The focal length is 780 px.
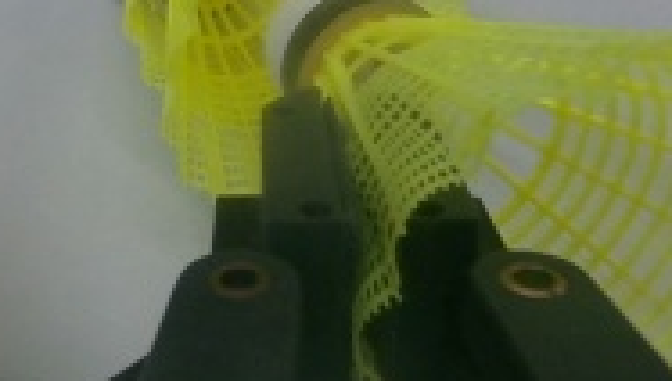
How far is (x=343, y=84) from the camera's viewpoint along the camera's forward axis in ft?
0.331

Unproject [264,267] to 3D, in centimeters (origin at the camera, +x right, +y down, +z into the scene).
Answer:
(-0.7, 0.7, 7.2)

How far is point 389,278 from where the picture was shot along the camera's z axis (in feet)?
0.265

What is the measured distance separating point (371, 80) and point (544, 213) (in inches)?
2.05

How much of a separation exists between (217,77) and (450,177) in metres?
0.095

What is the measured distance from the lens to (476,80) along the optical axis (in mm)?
93

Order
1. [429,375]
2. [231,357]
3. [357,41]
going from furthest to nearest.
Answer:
1. [357,41]
2. [429,375]
3. [231,357]

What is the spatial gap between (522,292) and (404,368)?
0.016 meters

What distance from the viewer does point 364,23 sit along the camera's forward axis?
111 millimetres

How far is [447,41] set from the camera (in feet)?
0.334

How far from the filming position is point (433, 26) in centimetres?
10.8

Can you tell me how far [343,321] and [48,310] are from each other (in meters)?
0.098

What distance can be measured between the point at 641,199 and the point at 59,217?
0.382 ft

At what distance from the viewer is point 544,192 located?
0.450 feet

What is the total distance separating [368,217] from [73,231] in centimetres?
10.1

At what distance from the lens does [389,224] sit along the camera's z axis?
0.271ft

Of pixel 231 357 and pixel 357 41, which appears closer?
pixel 231 357

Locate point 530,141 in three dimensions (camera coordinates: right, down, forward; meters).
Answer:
(0.033, -0.009, 0.137)

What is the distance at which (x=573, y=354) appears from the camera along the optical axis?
6.4 centimetres

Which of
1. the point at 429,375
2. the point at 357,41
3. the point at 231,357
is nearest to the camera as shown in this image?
the point at 231,357

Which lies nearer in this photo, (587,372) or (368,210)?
(587,372)

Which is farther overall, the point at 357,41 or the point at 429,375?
the point at 357,41

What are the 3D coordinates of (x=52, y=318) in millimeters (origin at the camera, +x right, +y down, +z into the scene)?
(-57, 25, 155)
